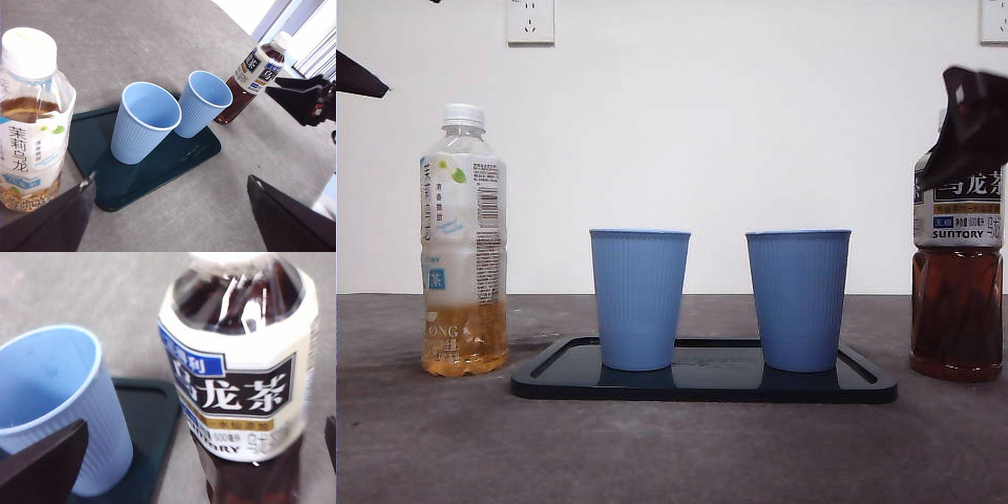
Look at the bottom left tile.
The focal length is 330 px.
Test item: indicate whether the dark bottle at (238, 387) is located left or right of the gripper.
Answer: Right
